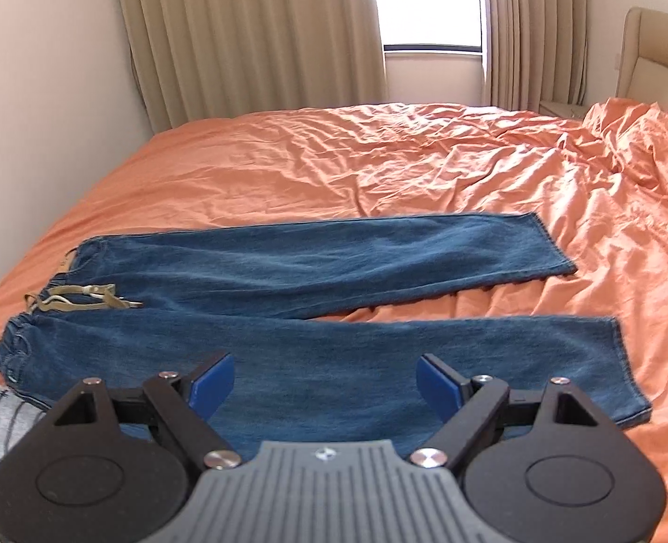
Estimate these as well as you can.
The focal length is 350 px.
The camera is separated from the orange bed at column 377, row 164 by 0.772 meters.
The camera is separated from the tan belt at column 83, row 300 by 0.463 meters.
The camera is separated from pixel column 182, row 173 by 0.817 meters.
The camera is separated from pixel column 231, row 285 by 0.474 meters.
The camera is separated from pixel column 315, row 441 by 0.302 meters.
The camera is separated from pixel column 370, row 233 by 0.553 meters.
